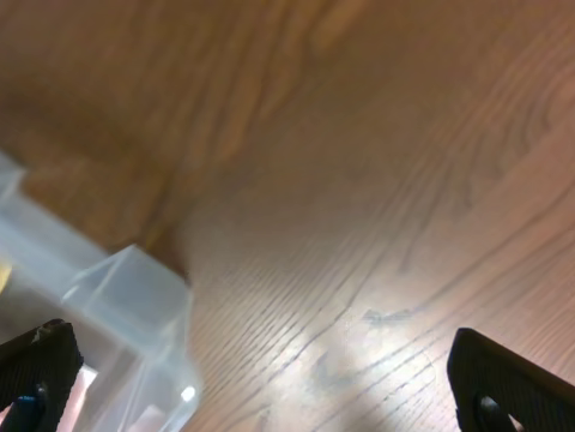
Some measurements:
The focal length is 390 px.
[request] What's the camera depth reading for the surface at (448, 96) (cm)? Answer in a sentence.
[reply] It's 31.8 cm away.
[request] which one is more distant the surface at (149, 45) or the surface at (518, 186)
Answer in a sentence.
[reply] The surface at (518, 186) is further away.
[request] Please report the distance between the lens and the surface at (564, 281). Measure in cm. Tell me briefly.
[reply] 36.2 cm from the camera.
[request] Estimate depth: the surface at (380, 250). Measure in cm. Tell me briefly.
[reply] 33.9 cm, roughly.
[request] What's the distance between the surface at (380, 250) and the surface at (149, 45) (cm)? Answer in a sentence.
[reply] My estimate is 24.9 cm.
